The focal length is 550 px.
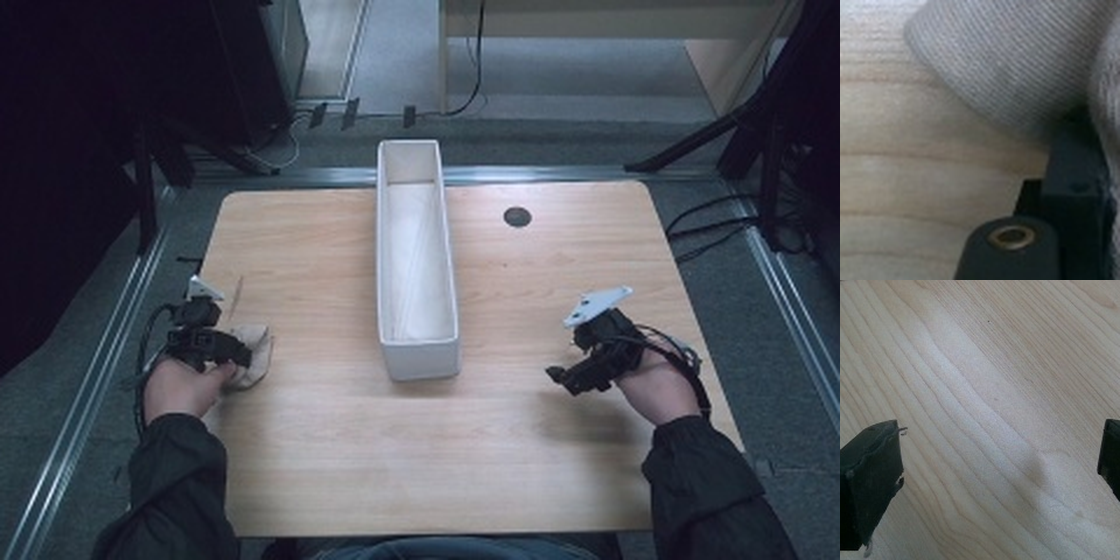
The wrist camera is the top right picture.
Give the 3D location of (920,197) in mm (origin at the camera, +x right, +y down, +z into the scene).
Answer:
(-11, 11, 112)

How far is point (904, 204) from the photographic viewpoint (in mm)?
113

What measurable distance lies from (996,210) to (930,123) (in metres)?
0.021

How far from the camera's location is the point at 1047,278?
6.7 cm

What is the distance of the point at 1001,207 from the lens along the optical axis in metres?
0.110

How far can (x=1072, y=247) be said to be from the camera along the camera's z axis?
7.9cm

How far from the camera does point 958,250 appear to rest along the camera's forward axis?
0.112m

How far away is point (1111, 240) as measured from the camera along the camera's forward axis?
83mm

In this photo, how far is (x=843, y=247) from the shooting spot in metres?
0.114

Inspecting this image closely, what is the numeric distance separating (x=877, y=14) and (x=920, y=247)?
0.045m

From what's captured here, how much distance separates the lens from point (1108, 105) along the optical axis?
8.3cm

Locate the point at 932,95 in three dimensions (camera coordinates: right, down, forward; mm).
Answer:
(-8, -8, 109)

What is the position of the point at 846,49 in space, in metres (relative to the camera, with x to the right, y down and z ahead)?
(-0.024, -0.017, 0.112)

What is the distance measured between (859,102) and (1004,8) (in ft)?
0.122

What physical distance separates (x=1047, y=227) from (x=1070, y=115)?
0.084 ft

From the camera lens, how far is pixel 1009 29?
90 millimetres
